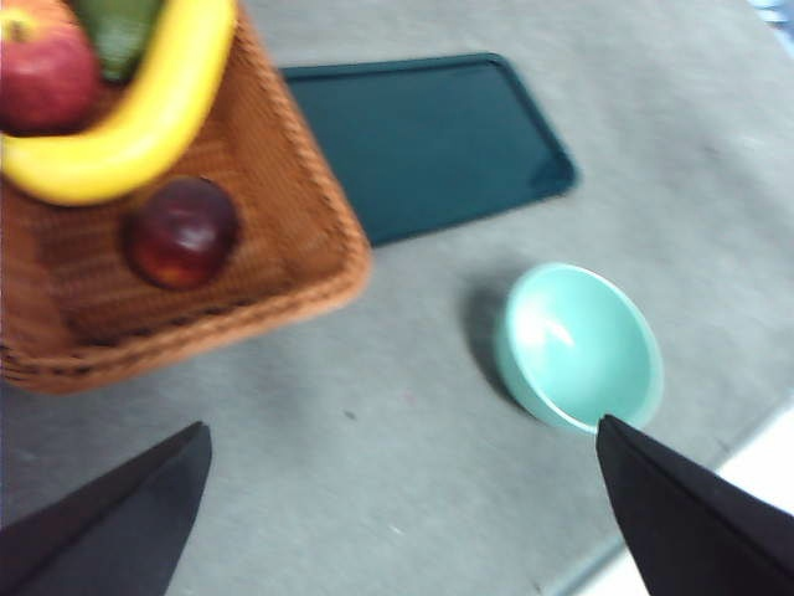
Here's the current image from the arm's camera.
Taking the red apple as reference, the plum appears on the right side in the photo.
For the banana to be centred across the width of the image, it must move to the right.
Toward the plum, the banana must move in the image in this vertical direction: down.
Along the image's vertical axis, the red apple is displaced from the plum in this direction: up.
